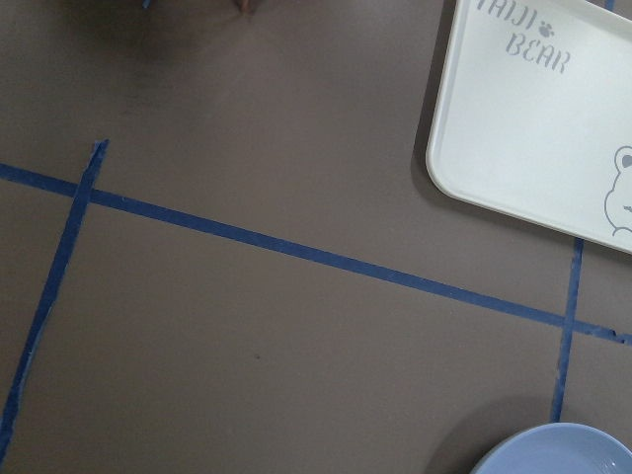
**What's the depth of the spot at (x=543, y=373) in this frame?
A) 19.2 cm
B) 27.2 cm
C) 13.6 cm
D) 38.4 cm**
D

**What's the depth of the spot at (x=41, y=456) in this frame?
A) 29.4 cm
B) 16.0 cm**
A

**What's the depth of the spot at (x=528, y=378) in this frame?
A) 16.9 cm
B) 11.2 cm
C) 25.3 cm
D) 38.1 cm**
D

